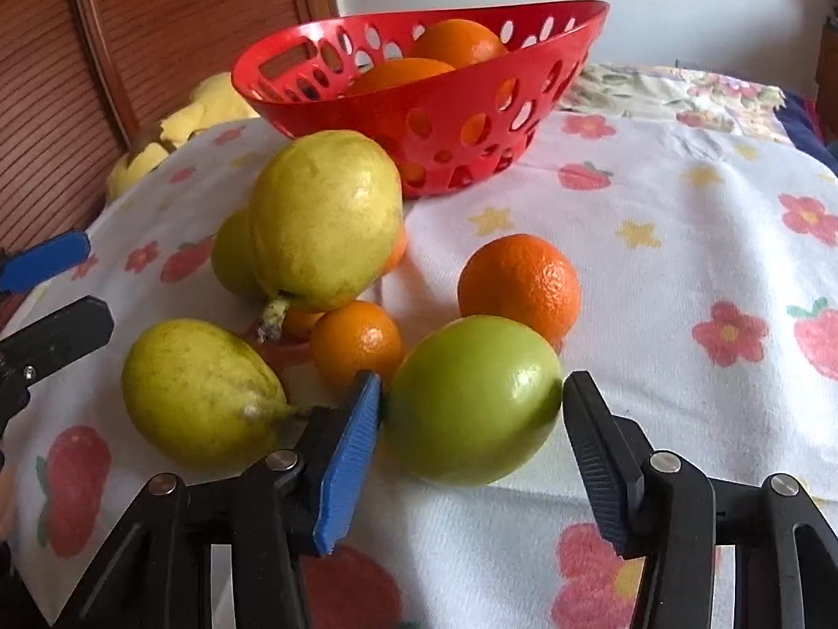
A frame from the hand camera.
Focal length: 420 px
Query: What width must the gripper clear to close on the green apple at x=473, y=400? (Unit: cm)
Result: about 4.8 centimeters
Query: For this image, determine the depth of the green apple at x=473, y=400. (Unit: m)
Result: about 0.102 meters
